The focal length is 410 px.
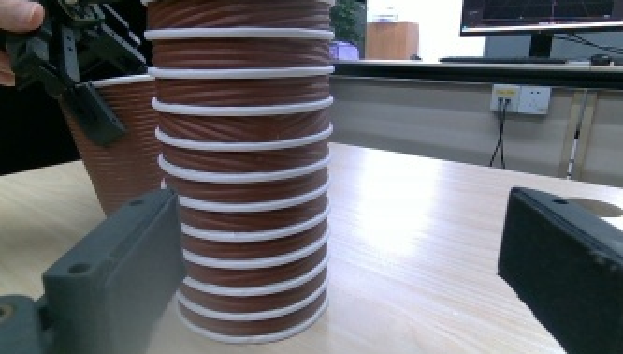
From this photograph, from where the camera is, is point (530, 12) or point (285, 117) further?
point (530, 12)

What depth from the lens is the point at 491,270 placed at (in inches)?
10.46

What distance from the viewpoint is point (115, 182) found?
292 millimetres

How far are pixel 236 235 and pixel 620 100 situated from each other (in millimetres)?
1417

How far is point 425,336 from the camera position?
0.663 ft

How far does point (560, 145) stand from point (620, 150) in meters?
0.157

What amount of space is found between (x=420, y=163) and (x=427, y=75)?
102.6cm

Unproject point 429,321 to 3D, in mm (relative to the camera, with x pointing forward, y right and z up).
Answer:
(214, 62, -76)

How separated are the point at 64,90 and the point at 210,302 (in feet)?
0.567

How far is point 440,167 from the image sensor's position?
0.500 m

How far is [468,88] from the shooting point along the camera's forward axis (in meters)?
1.441

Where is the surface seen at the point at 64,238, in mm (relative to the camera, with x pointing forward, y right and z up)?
(308, -190, -48)

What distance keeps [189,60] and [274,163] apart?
0.054 m

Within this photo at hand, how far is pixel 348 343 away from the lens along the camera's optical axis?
0.646ft

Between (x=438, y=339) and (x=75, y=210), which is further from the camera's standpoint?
(x=75, y=210)

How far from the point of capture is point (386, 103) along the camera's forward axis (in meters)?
1.640

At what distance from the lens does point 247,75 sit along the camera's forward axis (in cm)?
16.0

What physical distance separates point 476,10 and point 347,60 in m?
0.579

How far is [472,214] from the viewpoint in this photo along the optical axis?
35.8 cm

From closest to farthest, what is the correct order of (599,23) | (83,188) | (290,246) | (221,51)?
(221,51) → (290,246) → (83,188) → (599,23)

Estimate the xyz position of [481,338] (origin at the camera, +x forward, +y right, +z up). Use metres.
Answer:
(0.201, 0.085, -0.080)

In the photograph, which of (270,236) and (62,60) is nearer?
(270,236)

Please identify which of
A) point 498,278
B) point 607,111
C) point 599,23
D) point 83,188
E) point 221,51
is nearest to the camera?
point 221,51
